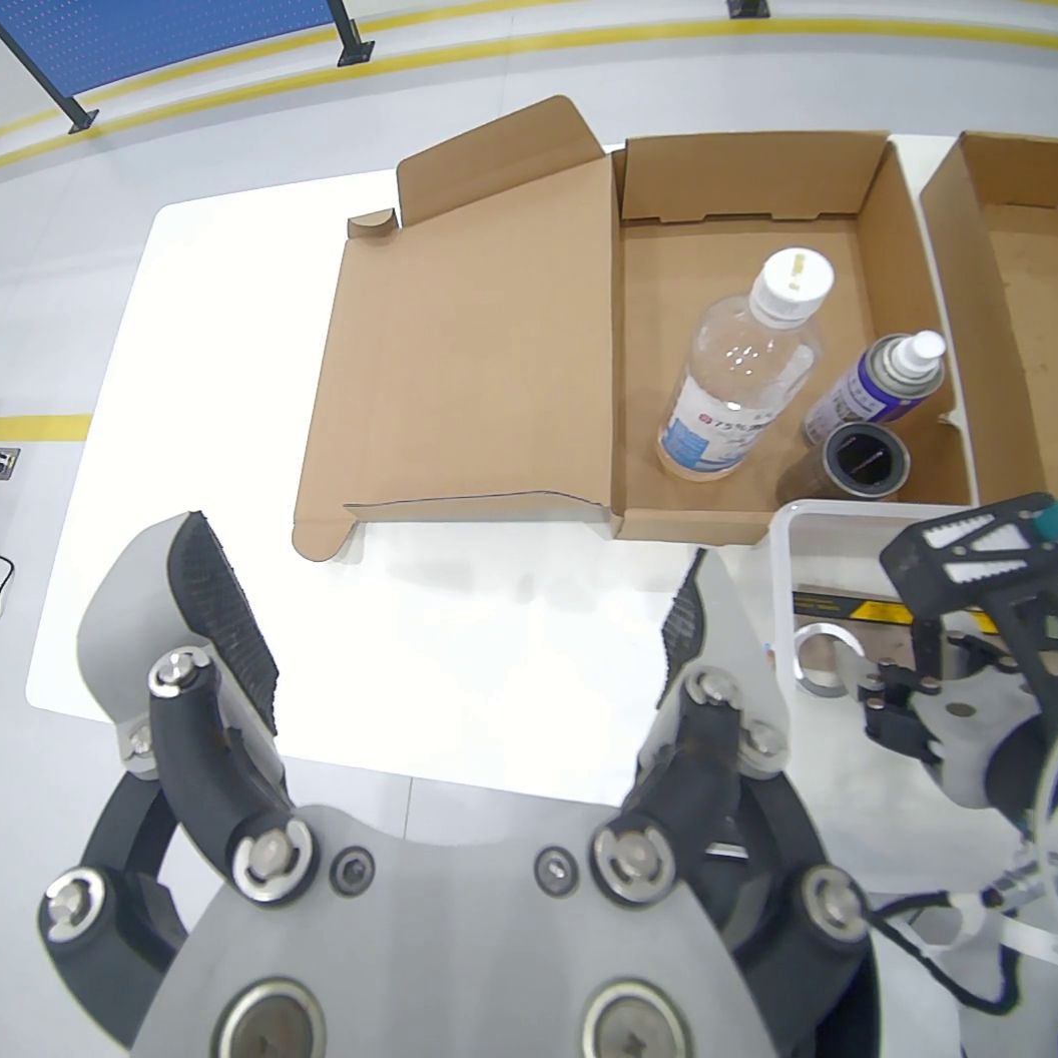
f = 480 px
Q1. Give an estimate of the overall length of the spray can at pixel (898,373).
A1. 10.7 cm

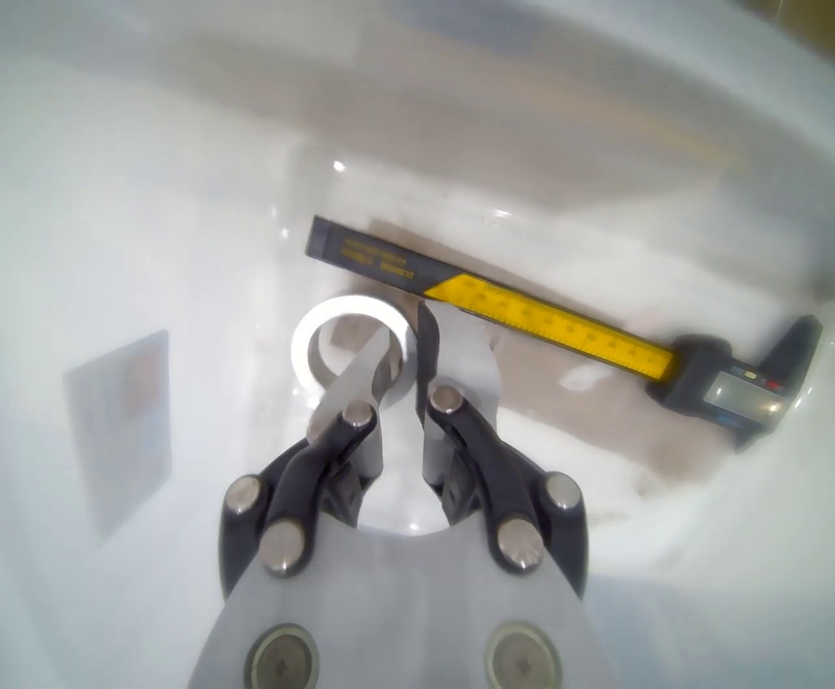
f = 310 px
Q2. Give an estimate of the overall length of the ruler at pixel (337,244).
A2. 16.2 cm

